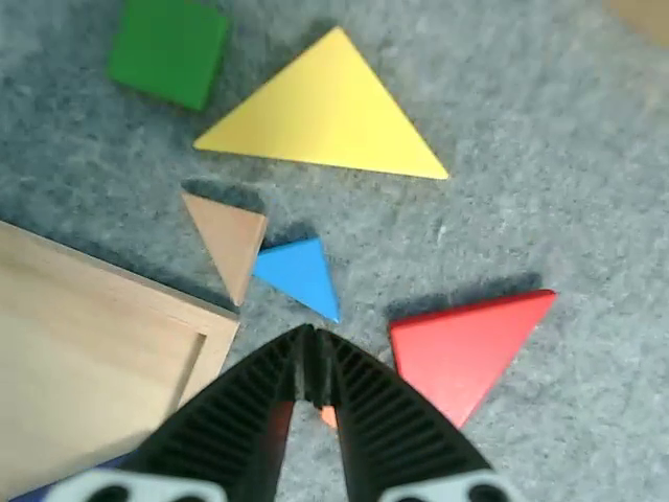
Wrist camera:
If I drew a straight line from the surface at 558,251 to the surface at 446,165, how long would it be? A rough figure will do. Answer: 6 centimeters.
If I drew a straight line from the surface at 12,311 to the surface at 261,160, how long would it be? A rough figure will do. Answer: 11 centimeters.
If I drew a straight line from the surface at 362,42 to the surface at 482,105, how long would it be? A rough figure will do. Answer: 5 centimeters.
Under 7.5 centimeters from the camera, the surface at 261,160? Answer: No.
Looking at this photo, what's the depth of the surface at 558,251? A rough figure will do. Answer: 20 centimeters.
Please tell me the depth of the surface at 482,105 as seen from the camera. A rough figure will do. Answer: 19 centimeters.
